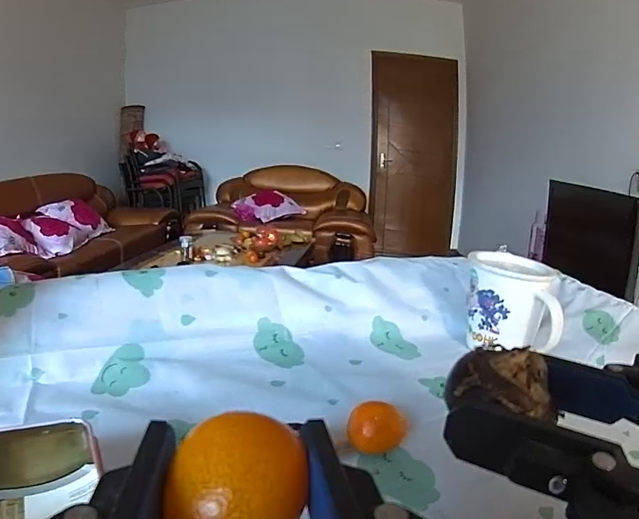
What depth would a depth sensor at the camera report for the point at 345,250?
Answer:
Approximately 3.40 m.
Give the depth of the point at 397,311 relative to the camera.
Answer:
About 0.47 m.
What is the depth value of the point at 344,48?
Answer:
Looks like 4.10 m.
Tell which is farther away: the point at 201,115 or the point at 306,400.
Answer:
Farther: the point at 201,115
depth from camera for the point at 75,41
Answer:
The depth is 3.29 m.
Tell me the distance between the camera and the point at 123,233.
Answer:
About 2.96 m from the camera.
Kindly provide the distance between the point at 306,400 and the point at 345,250.
Answer:
They're about 3.09 m apart.
